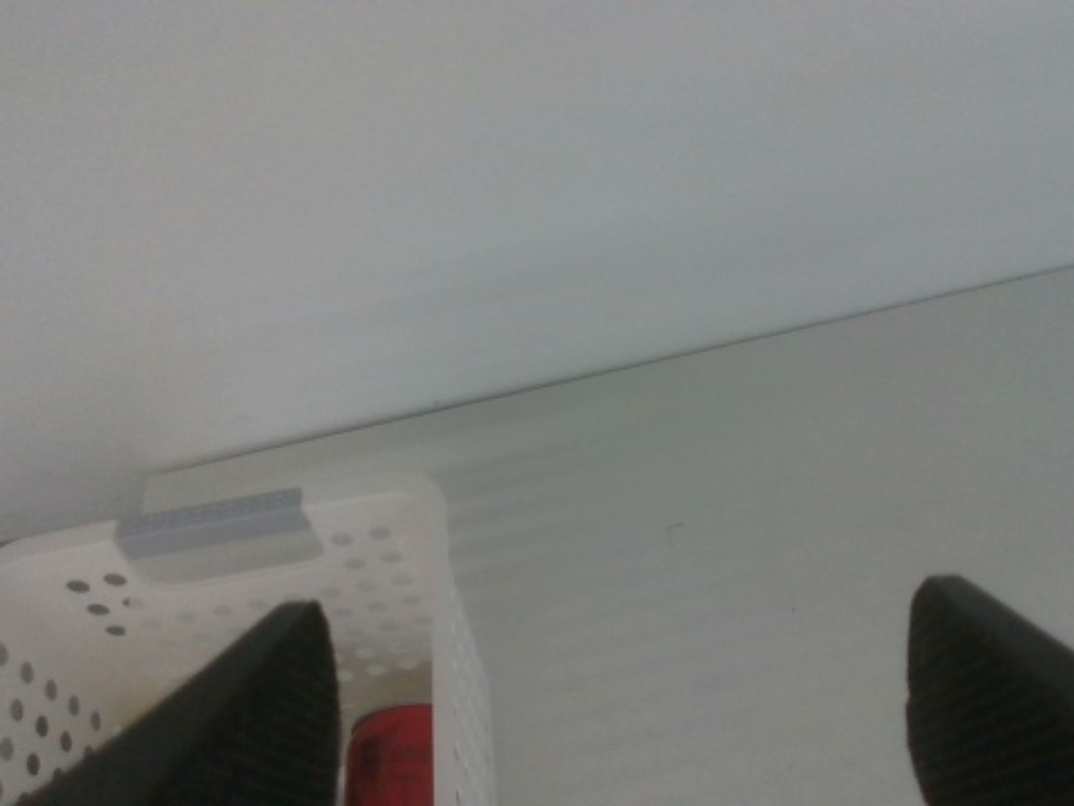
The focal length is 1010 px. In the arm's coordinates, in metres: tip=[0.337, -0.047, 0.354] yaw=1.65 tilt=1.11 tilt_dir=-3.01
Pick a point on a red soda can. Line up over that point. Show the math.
Red soda can: pixel (390, 751)
Spot straight below the gripper: below the picture
Gap right in the picture ≈ -0.134 m
Gap up in the picture ≈ 0.136 m
Picture right, in the arm's axes = (cos(yaw), sin(yaw)) = (cos(1.65), sin(1.65)) = (-0.079, 0.997)
Picture up, in the arm's axes = (-sin(yaw), cos(yaw)) = (-0.997, -0.079)
Move = gap right · picture right + gap up · picture up = -0.134 · (-0.079, 0.997) + 0.136 · (-0.997, -0.079) = (-0.125, -0.144) m
Target = tip + move = (0.337, -0.047) + (-0.125, -0.144) = (0.212, -0.191) m
Distance to move = √((-0.125)² + (-0.144)²) = 0.191 m
Lined up before moving (within 0.02 m)? 0.191 ≥ 0.02, so no
